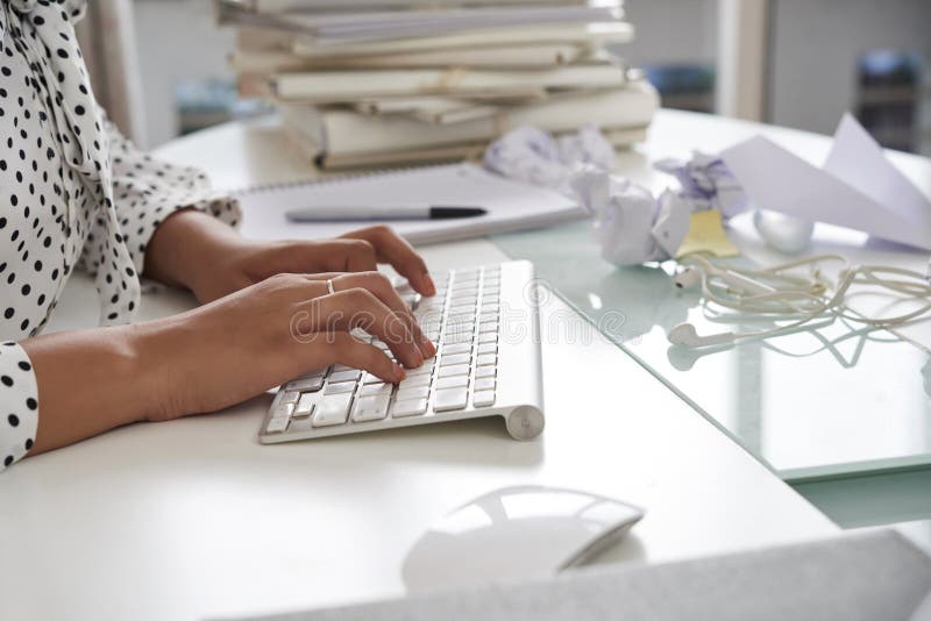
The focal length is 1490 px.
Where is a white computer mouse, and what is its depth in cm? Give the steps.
Location: (514, 536)
Edges: (405, 562), (642, 511)
Size in the image = √((642 - 405)² + (562 - 511)²) = 242 px
Actual size ≈ 10.6 cm
Depth = focal length · actual size / size in the image = 1490 · 10.6 / 242 = 65.3 cm
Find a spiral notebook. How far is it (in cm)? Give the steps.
Location: (403, 192)
Edges: (242, 206), (574, 202)
Size in the image = √((574 - 242)² + (206 - 202)²) = 332 px
Actual size ≈ 25.3 cm
Depth = focal length · actual size / size in the image = 1490 · 25.3 / 332 = 113.5 cm
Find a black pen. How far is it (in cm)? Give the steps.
Location: (381, 212)
Edges: (285, 214), (485, 212)
Size in the image = √((485 - 285)² + (214 - 212)²) = 200 px
Actual size ≈ 14.4 cm
Depth = focal length · actual size / size in the image = 1490 · 14.4 / 200 = 107.3 cm
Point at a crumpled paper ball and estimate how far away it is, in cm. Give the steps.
Location: (547, 155)
Edges: (484, 161), (613, 151)
Size in the image = √((613 - 484)² + (161 - 151)²) = 129 px
Actual size ≈ 10.7 cm
Depth = focal length · actual size / size in the image = 1490 · 10.7 / 129 = 123.6 cm
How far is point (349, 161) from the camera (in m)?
1.335
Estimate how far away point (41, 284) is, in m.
0.884
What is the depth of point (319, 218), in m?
1.081
